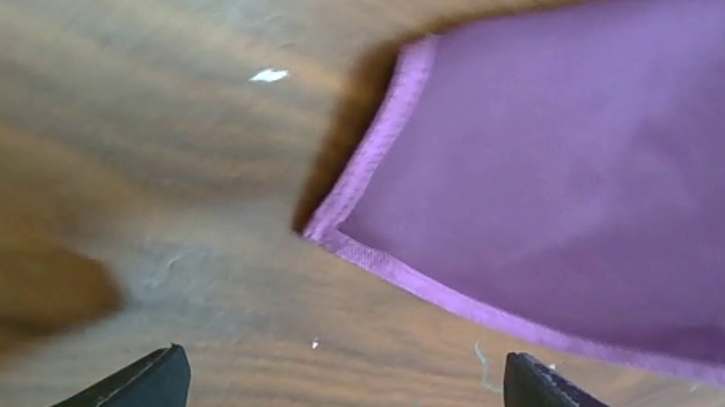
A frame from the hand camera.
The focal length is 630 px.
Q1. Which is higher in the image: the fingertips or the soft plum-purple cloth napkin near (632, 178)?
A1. The soft plum-purple cloth napkin near (632, 178).

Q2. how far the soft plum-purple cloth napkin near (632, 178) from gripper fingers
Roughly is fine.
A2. 18 cm.

